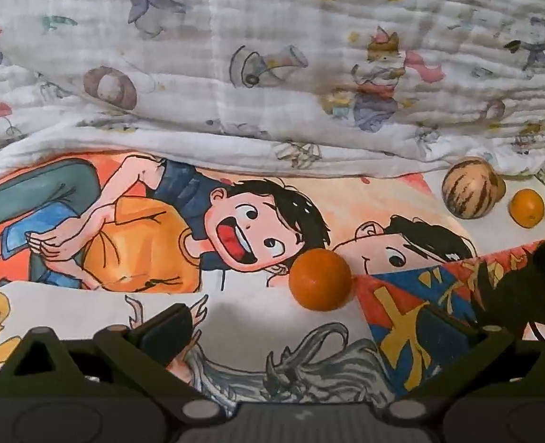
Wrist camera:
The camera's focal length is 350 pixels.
farther object (the surface at (341, 120) | the surface at (256, 290)): surface at (341, 120)
viewer distance to the surface at (96, 62) (inches): 7
closer one (the surface at (389, 174), the surface at (260, 281)): surface at (260, 281)
real distance the surface at (256, 290) to the surface at (355, 51) (inches): 6
line length the surface at (96, 62) to the surface at (260, 281) (inches): 7
the surface at (355, 51) distance from viewpoint (inches): 8
3D dist the surface at (389, 174) to the surface at (328, 275) (inches): 5
